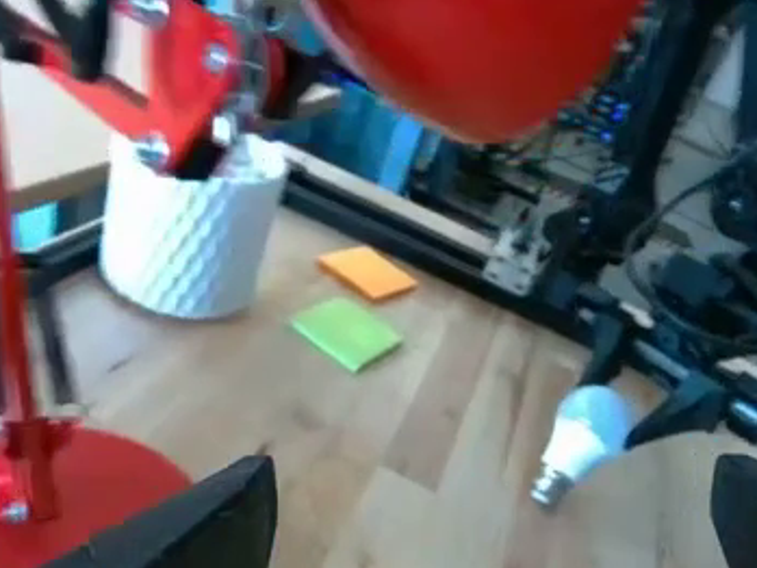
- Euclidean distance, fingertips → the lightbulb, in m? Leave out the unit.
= 0.407
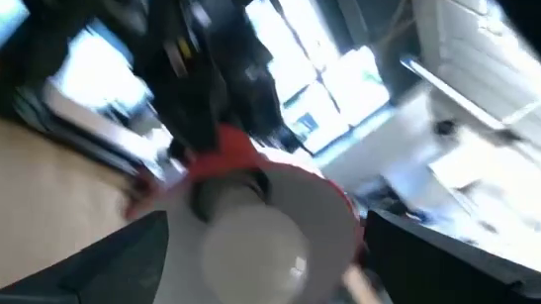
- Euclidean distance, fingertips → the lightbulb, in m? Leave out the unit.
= 0.073
